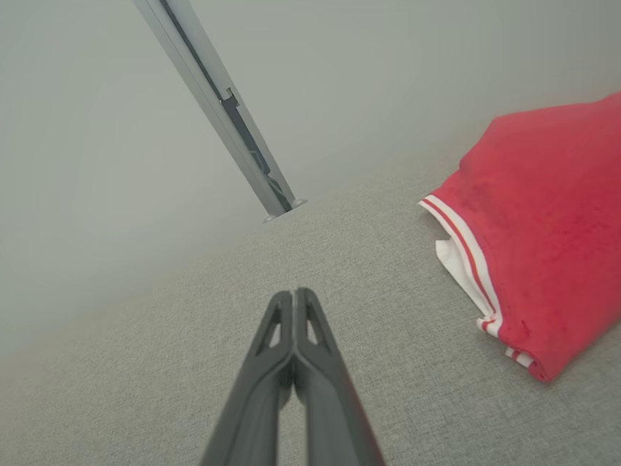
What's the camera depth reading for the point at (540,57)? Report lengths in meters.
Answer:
Looks like 0.71 m.
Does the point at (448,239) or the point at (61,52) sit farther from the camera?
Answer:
The point at (61,52) is the farther one.
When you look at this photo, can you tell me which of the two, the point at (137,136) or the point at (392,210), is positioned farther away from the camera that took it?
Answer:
The farther one is the point at (137,136).
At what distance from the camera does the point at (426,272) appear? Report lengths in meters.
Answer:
Estimated at 0.29 m.
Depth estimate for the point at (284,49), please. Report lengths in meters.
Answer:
That's 0.66 m.
